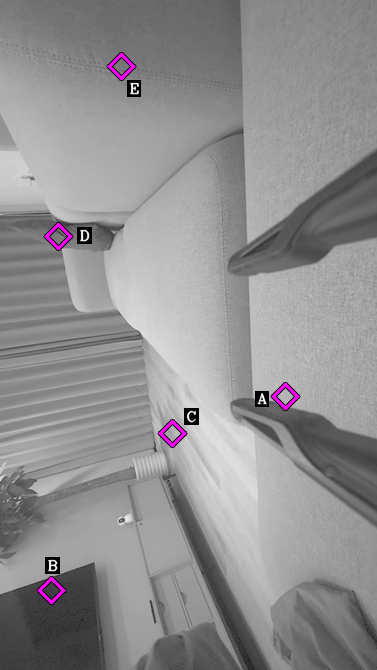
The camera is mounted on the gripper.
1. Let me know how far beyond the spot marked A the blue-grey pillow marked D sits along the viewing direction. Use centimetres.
136.2
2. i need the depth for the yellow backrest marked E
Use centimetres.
39.6
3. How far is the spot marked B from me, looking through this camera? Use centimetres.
234.1
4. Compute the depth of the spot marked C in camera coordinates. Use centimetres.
294.3
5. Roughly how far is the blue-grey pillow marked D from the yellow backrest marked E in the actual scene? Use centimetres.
144.5
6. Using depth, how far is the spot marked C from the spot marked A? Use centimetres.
276.1
